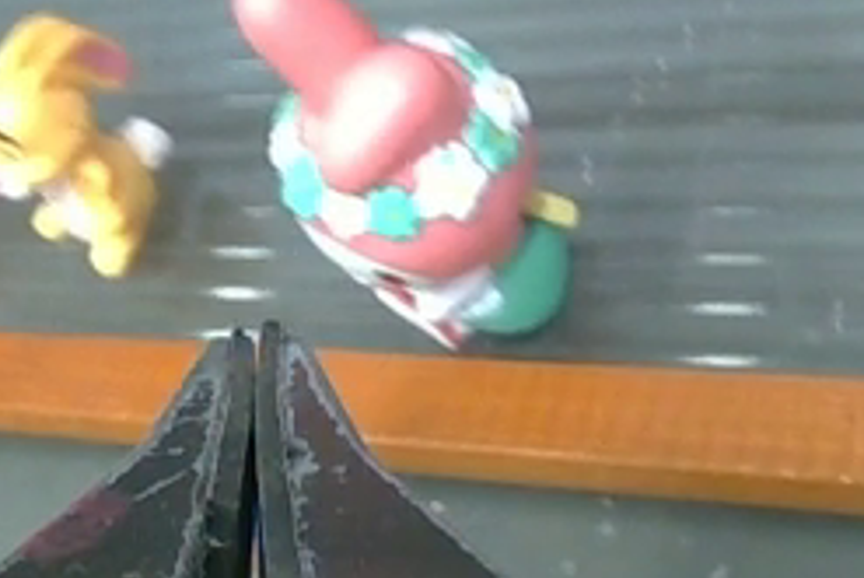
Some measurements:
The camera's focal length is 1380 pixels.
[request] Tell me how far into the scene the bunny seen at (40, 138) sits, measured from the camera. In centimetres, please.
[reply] 27.0 cm.
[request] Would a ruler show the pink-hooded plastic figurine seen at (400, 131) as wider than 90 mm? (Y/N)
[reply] N.
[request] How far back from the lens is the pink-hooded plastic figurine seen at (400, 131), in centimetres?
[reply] 20.6 cm.
